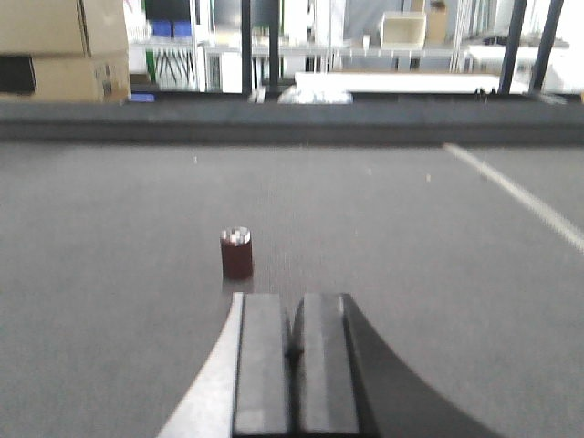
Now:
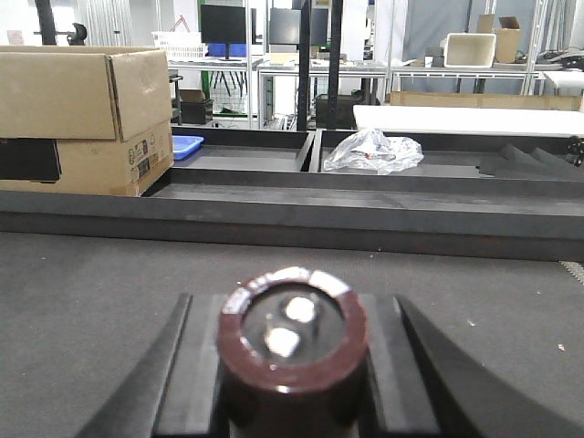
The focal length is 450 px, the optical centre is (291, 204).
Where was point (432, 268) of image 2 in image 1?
[347, 149]
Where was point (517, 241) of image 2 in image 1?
[411, 130]
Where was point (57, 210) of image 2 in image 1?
[34, 116]
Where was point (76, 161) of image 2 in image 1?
[49, 75]
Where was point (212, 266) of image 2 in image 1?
[171, 152]
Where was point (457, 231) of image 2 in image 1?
[366, 123]
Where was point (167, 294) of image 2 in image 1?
[136, 165]
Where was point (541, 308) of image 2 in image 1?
[421, 163]
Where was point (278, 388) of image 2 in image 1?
out of view
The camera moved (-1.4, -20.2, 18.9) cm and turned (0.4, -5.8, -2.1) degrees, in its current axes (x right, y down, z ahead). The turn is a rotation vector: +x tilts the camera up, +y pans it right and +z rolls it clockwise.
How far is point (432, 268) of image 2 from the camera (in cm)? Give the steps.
Same point in image 1: (347, 149)
Lens distortion: small
With the camera's turn undone = (347, 149) rotated by (-0.4, 5.8, 2.1) degrees = (396, 154)
Shift in y = 154 - 268 = -114 px
Pixels from centre = 154 - 204 = -50 px
Depth = (focal length * move down - pixels from centre * move ahead) / shift = (450 * (-20.2) - (-50) * 18.9) / (-114) = (-9090 - (-945)) / (-114) = -8145 / (-114) = 71.4 cm
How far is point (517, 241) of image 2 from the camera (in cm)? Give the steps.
Same point in image 1: (411, 130)
Lens distortion: small
With the camera's turn undone = (411, 130) rotated by (-0.4, 5.8, 2.1) degrees = (464, 136)
Shift in y = 136 - 241 = -105 px
Pixels from centre = 136 - 204 = -68 px
Depth = (focal length * move down - pixels from centre * move ahead) / shift = (450 * (-20.2) - (-68) * 18.9) / (-105) = (-9090 - (-1285.2)) / (-105) = -7804.8 / (-105) = 74.3 cm
